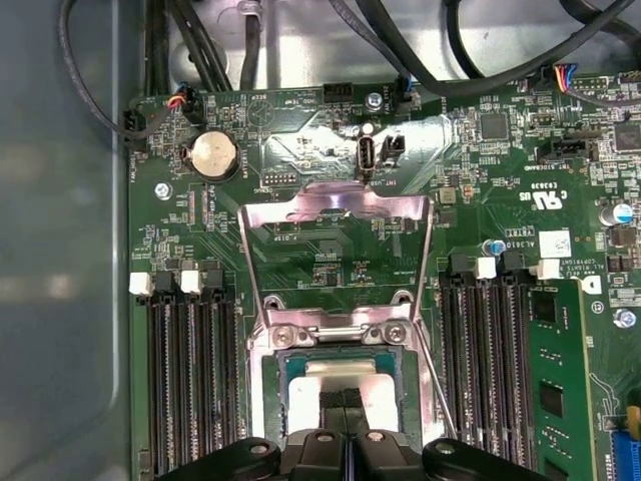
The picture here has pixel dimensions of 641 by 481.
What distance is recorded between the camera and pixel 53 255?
0.427 ft

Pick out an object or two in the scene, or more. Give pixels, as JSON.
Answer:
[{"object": "cpu cover", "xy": [341, 203]}, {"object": "thin wire locking lever", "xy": [433, 375]}]

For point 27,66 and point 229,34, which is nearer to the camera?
point 27,66

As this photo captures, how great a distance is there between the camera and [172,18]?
197 millimetres

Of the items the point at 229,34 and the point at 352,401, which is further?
the point at 229,34

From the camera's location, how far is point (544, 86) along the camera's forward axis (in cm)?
17.4

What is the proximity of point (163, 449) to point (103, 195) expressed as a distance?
0.356 ft

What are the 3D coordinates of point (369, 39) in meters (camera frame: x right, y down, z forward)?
(0.016, -0.066, 0.128)

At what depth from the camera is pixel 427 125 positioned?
0.573ft

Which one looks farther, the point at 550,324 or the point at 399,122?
the point at 399,122

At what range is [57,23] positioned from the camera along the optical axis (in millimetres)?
137

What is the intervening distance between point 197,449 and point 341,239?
107 millimetres

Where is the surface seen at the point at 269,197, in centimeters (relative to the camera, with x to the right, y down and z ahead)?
(-2.1, -2.0, 17.4)

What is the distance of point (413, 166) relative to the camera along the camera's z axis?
17.3cm

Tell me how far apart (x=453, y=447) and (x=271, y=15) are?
19.9 centimetres

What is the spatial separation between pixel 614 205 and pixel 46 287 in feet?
0.706

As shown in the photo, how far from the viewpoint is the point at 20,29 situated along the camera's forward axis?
12.0 cm

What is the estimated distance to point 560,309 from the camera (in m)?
0.144
